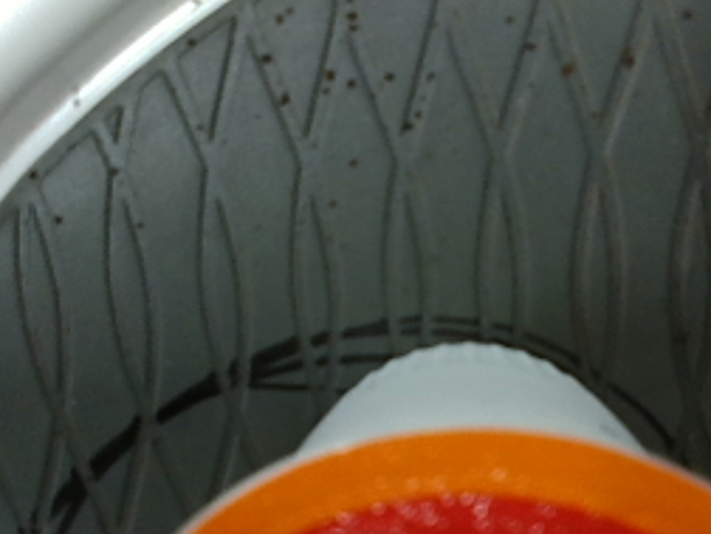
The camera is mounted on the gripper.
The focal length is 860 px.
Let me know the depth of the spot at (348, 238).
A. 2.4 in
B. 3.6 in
B.
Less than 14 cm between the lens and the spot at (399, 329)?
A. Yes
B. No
A.
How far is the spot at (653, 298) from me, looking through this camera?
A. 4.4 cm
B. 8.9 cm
B.
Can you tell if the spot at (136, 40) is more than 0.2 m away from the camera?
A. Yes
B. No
B.
